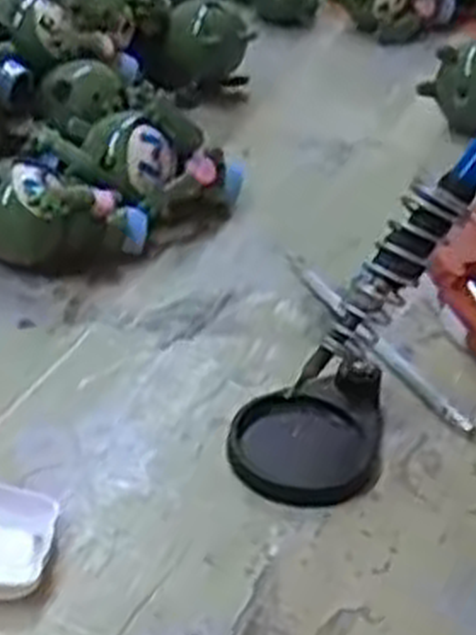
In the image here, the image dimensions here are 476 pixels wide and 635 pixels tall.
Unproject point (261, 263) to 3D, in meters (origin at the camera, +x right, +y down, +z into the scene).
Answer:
(0.013, -0.030, 0.605)

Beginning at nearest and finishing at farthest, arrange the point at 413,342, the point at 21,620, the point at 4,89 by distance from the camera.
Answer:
the point at 21,620, the point at 413,342, the point at 4,89

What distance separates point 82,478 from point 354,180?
0.311 m

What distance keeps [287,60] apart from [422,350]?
387 mm

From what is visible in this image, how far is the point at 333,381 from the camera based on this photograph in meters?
0.518

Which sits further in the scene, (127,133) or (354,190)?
(354,190)

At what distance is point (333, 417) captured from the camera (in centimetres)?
50.6

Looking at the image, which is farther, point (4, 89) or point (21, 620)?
point (4, 89)

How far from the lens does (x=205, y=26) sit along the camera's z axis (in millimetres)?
742

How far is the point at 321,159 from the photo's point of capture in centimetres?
71.5

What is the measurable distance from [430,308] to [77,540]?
9.68 inches

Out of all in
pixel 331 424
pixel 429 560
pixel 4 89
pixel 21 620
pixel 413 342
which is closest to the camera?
pixel 21 620

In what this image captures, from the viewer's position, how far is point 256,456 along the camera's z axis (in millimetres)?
475

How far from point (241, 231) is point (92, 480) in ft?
0.733

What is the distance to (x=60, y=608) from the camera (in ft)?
1.344

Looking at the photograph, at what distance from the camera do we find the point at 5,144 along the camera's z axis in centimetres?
62.9

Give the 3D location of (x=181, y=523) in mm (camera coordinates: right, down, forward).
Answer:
(-25, 89, 454)

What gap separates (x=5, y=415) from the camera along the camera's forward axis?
496mm

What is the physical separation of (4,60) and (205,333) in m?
0.208

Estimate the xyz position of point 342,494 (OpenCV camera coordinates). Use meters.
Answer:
(0.047, 0.079, 0.471)

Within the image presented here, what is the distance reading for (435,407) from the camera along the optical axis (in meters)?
0.521

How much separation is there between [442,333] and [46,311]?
0.212 metres

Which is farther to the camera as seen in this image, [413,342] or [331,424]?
[413,342]
